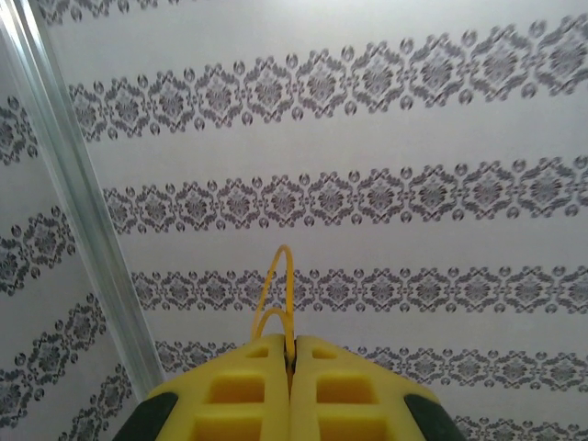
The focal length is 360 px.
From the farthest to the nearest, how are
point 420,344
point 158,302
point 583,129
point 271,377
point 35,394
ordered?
point 158,302 → point 420,344 → point 35,394 → point 583,129 → point 271,377

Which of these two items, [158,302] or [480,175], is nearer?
[480,175]

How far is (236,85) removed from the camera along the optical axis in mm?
409

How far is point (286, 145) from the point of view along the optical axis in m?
0.429

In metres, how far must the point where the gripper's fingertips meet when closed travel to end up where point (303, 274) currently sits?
0.407

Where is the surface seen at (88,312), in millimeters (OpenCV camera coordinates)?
(-283, 127, 509)

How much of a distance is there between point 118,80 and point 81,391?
417mm

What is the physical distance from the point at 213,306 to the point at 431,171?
360 mm

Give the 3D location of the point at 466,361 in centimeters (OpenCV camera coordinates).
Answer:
(25.4, 19.7, 51.1)

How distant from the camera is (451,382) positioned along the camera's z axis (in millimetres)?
531

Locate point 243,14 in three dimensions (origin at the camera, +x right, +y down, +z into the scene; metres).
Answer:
(-0.046, -0.221, 0.378)

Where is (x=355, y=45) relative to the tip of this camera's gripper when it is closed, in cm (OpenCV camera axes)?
(6.9, -21.9, 28.0)

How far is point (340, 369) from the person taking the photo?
73 mm

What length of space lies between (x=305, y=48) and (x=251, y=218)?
213 millimetres

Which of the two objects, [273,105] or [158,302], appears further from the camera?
[158,302]

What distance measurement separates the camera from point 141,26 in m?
0.398

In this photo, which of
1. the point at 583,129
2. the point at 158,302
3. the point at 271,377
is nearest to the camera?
the point at 271,377

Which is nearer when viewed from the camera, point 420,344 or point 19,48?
point 19,48

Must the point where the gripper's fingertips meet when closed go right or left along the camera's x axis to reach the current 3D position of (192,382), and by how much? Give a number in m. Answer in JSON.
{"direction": "left", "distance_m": 0.019}

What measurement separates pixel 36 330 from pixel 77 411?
141mm

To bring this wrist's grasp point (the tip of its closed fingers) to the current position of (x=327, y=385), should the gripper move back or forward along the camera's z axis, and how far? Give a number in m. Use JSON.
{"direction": "back", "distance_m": 0.021}

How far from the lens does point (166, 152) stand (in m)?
0.456

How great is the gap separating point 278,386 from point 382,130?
1.241 ft

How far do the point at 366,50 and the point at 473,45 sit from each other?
0.105 meters

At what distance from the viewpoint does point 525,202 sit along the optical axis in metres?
0.408

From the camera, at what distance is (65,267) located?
47.2cm

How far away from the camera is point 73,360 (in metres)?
0.482
